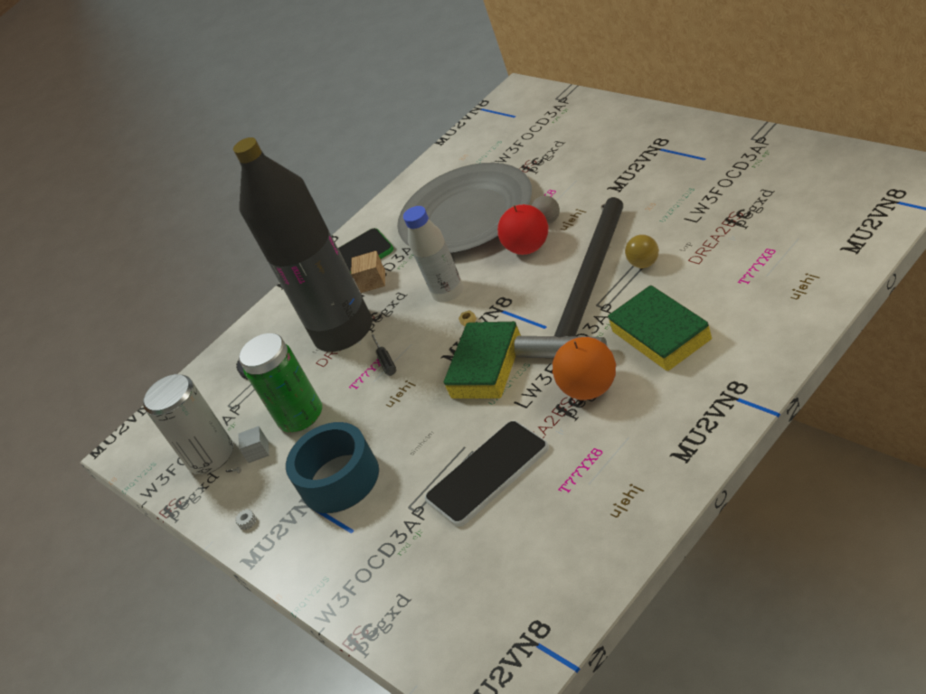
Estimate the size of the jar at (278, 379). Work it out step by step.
Real span ~ 13.3 cm
Endpoints: (253, 338), (309, 427)
Span in pixels = sqrt((309 - 253)**2 + (427 - 338)**2) = 105 px
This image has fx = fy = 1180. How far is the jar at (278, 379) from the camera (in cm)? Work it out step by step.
Depth = focal length * real span / span in pixels = 1180 * 13.3 / 105 = 149.5 cm
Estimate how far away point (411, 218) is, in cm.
150.3
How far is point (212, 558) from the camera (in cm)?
138.6
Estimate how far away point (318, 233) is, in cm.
147.5
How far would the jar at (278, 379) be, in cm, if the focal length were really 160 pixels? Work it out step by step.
Depth = focal length * real span / span in pixels = 160 * 13.3 / 105 = 20.3 cm
